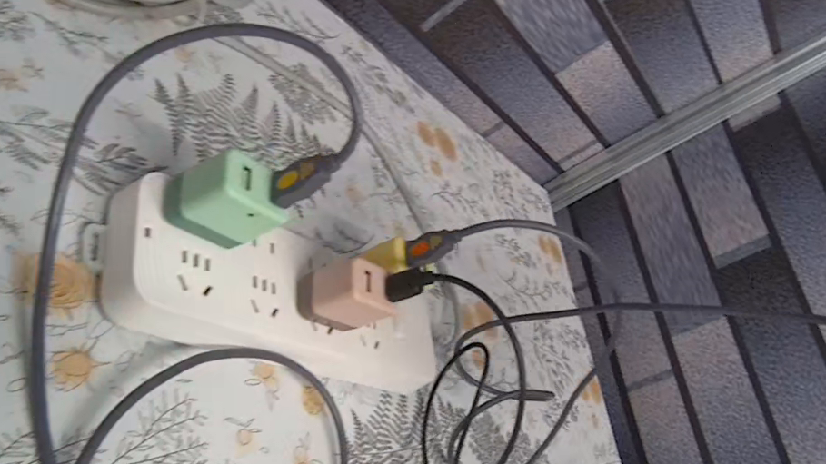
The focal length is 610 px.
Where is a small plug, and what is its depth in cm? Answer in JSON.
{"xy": [216, 196], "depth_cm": 29.0}
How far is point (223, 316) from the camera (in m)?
0.314
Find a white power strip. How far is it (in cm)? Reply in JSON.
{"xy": [186, 291], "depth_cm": 30.1}
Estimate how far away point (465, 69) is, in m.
0.766
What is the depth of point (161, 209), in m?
0.305
